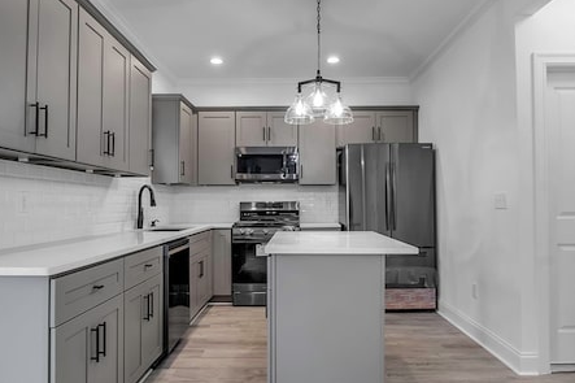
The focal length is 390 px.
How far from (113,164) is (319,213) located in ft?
9.73

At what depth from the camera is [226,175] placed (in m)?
4.89

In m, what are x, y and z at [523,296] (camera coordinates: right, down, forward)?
(1.60, 0.72, 2.65)

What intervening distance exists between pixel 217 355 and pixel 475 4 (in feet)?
11.2

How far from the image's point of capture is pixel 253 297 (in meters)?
4.40

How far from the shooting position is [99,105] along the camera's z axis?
2483 mm

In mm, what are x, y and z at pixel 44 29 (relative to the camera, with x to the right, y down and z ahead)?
(-1185, -788, 1928)

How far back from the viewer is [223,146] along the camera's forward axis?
490 cm

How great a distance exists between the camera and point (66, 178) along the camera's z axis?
8.68 ft

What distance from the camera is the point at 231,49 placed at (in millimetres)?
4063

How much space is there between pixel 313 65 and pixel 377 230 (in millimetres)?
1993

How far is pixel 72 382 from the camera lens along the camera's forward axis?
5.16 ft

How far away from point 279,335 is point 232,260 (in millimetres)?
2441

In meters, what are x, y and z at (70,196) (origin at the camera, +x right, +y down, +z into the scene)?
(-1.50, 0.04, 2.68)

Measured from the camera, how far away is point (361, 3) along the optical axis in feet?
10.3

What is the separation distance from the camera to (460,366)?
8.89 ft

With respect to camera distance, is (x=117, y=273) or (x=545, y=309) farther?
(x=545, y=309)

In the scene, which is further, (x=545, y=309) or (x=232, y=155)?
(x=232, y=155)

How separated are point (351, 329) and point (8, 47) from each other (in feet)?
6.90

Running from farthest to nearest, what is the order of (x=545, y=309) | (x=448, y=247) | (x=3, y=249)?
(x=448, y=247)
(x=545, y=309)
(x=3, y=249)

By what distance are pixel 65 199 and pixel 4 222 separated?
0.60 m

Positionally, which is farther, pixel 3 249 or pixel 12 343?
pixel 3 249

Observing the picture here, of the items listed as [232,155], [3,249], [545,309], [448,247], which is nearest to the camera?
[3,249]
